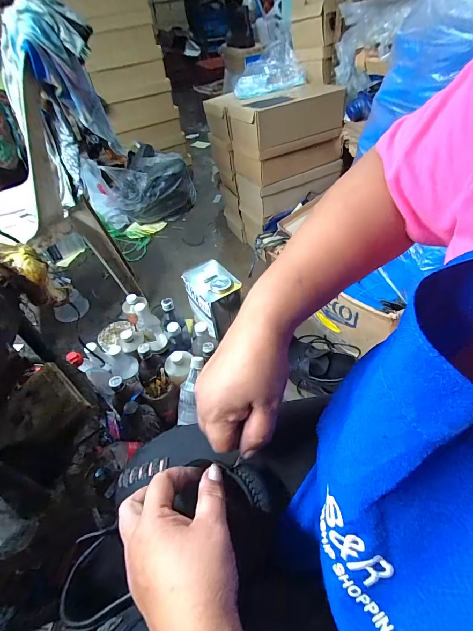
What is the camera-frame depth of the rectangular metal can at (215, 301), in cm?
87.3
